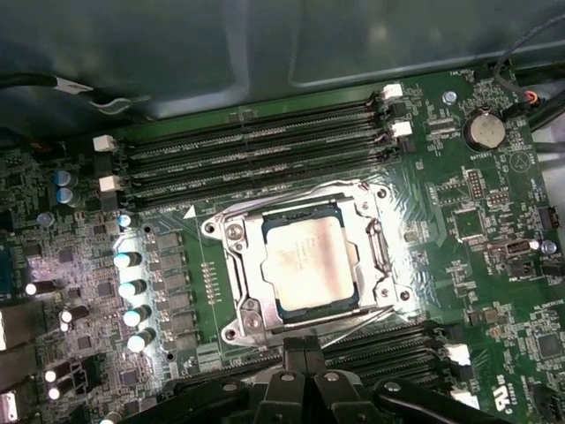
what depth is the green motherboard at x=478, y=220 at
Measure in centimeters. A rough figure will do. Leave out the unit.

19

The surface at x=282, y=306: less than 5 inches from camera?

Nope.

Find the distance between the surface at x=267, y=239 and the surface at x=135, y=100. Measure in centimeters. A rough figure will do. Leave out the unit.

9

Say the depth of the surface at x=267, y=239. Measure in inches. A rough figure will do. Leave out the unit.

7

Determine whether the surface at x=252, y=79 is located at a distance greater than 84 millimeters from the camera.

Yep.

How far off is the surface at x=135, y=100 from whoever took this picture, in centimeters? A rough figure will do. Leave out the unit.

17

